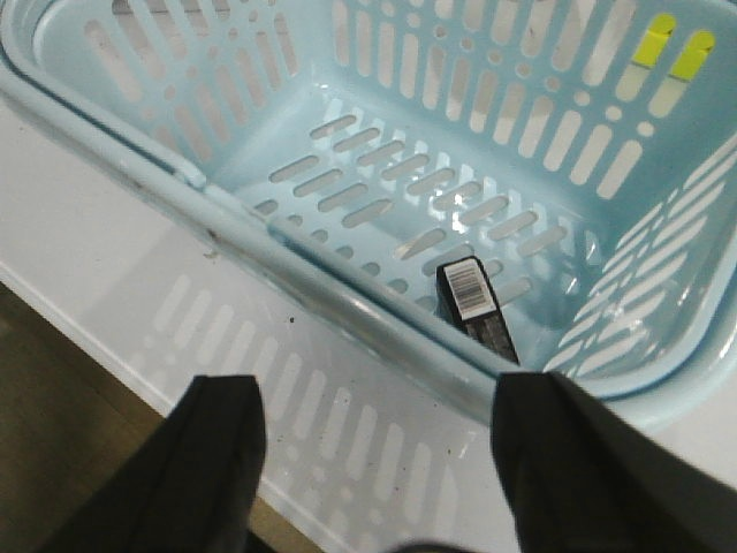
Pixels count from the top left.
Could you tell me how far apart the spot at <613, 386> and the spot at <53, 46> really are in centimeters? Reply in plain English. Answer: I'd say 25.6 centimetres.
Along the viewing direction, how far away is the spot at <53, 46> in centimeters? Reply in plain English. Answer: Depth: 24.7 centimetres.
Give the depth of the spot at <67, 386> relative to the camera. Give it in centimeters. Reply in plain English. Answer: It's 116.1 centimetres away.
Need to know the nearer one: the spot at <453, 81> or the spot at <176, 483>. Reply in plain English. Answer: Going with the spot at <176, 483>.
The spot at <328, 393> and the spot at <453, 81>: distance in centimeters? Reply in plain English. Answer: That's roughly 21.6 centimetres.
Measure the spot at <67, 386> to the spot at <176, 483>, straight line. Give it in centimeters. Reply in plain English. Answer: Around 124.2 centimetres, point to point.
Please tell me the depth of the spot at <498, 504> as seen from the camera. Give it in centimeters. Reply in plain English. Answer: Depth: 31.8 centimetres.
